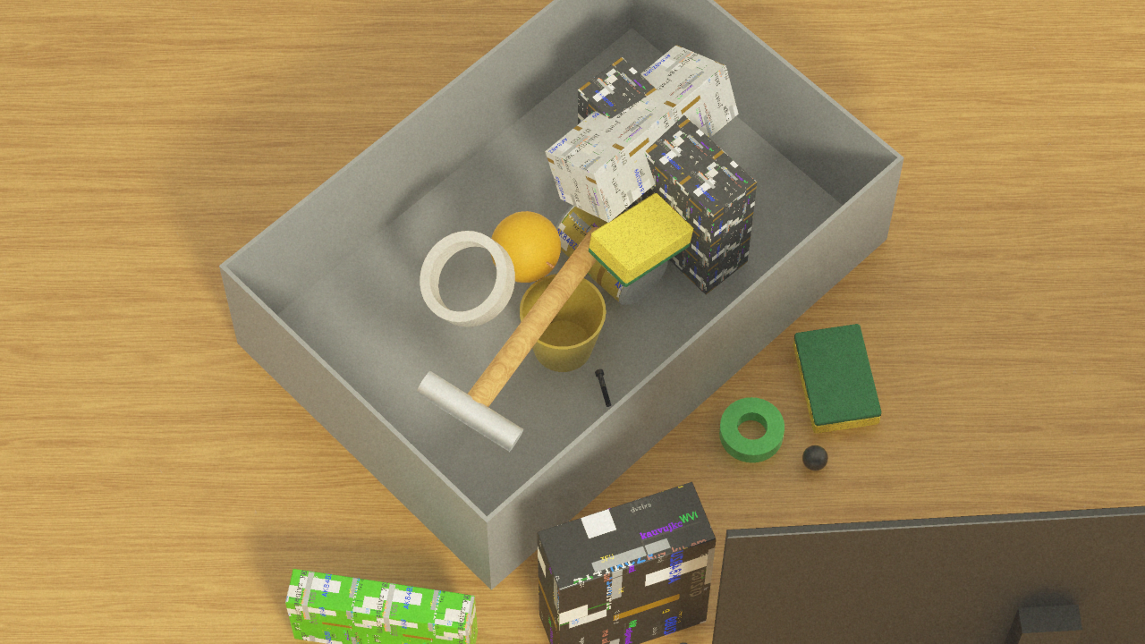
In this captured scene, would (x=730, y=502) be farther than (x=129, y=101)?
No

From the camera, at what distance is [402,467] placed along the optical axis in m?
2.66

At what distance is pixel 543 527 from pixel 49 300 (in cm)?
61.4

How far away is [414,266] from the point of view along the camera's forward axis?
113.49 inches

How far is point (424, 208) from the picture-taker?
2917 mm

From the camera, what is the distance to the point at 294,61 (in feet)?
9.89

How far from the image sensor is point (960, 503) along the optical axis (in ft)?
9.03

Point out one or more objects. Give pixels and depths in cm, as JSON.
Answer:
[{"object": "sponge", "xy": [640, 240], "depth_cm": 274.8}]

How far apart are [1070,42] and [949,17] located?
0.14 metres

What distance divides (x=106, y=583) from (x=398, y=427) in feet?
1.13

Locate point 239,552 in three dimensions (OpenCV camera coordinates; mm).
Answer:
(-345, 239, 2724)

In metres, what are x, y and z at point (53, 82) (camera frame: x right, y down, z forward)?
(-0.593, -0.273, 3.000)

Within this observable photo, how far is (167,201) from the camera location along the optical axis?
2.92 meters

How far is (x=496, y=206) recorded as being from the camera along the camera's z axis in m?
2.92

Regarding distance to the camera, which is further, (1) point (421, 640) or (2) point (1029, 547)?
(1) point (421, 640)

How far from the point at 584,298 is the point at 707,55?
33.2 cm

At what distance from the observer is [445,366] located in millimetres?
2824

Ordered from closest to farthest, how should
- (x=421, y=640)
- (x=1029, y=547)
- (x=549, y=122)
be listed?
(x=1029, y=547) → (x=421, y=640) → (x=549, y=122)
